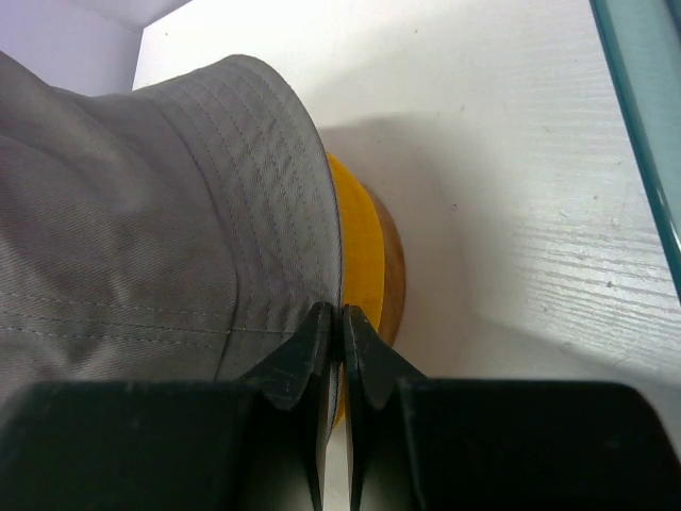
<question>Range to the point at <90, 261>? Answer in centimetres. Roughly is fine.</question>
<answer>11 centimetres.</answer>
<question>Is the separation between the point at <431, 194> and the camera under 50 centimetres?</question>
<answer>Yes.</answer>
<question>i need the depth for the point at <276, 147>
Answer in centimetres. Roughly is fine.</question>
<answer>15 centimetres.</answer>
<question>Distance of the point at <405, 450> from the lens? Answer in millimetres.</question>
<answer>32 millimetres.</answer>
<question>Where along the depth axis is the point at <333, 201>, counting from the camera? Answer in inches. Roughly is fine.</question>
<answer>6 inches.</answer>
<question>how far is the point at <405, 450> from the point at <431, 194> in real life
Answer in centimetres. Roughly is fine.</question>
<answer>21 centimetres.</answer>
